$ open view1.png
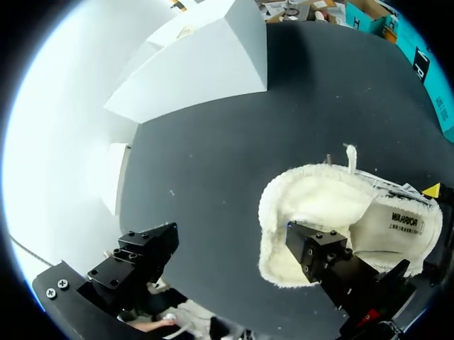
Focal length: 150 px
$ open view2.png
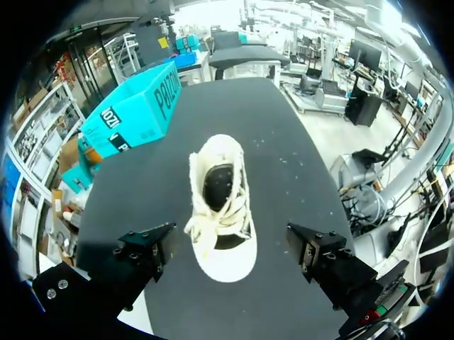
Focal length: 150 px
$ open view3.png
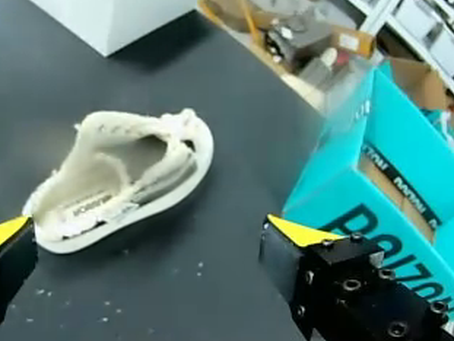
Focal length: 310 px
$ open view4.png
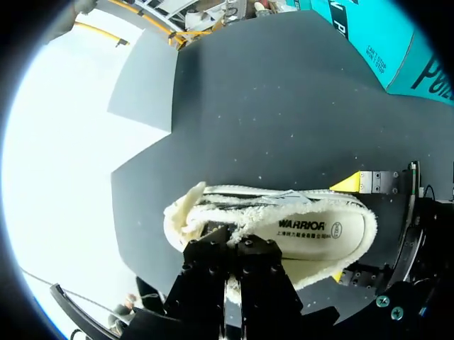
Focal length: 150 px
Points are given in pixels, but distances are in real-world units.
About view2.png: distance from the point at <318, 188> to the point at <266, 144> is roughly 6.3 inches
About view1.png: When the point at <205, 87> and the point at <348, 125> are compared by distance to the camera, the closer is the point at <348, 125>.
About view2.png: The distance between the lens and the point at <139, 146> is 15.6 inches.
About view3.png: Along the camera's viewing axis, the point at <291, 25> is 67.4 inches out.
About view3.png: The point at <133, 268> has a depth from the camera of 13.1 inches.
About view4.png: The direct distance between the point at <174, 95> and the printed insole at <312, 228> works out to 13.6 inches.
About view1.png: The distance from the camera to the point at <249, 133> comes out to 8.3 inches.
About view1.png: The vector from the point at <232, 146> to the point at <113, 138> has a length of 43.2 inches.
